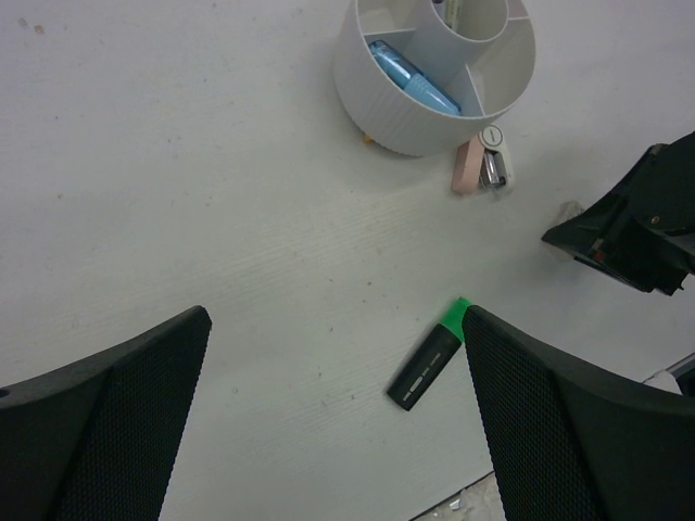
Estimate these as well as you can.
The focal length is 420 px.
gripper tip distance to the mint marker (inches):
8.7
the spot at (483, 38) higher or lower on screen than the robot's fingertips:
higher
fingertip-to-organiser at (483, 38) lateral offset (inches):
right: 4.1
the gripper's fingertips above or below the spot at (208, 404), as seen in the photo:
above
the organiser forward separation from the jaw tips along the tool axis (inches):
9.7
